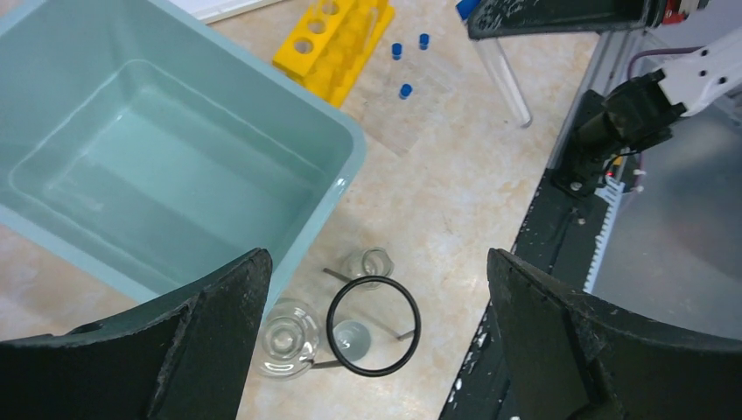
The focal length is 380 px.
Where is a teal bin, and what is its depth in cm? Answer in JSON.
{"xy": [181, 162], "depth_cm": 42.7}
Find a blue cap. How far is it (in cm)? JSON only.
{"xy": [405, 91], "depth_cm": 53.1}
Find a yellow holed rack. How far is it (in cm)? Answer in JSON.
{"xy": [323, 54], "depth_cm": 43.7}
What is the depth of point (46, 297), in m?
0.364
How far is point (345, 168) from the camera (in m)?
0.324
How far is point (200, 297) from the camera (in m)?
0.094
